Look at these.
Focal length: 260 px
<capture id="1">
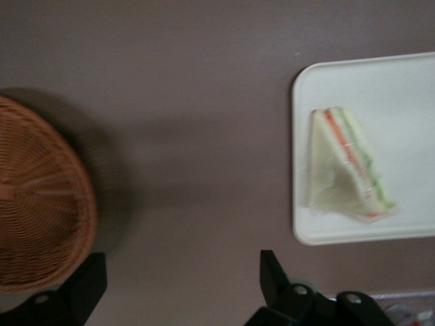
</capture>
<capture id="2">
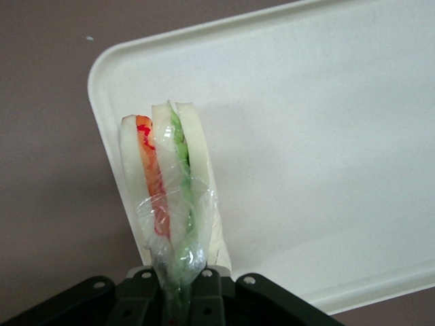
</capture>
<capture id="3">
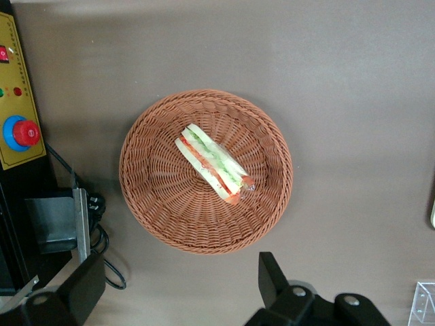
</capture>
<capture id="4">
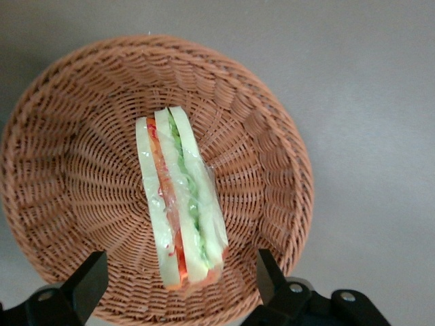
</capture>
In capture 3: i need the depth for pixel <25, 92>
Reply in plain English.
The estimated depth of pixel <25, 92> from the camera is 44.0 cm.
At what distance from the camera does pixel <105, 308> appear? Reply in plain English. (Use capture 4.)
The range from the camera to pixel <105, 308> is 27.9 cm.
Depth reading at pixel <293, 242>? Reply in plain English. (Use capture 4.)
Pixel <293, 242> lies at roughly 23.7 cm from the camera.
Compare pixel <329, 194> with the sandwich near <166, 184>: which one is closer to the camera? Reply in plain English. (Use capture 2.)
Of pixel <329, 194> and the sandwich near <166, 184>, the one in front from the camera's view is the sandwich near <166, 184>.
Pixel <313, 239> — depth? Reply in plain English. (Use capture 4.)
The depth of pixel <313, 239> is 30.1 cm.
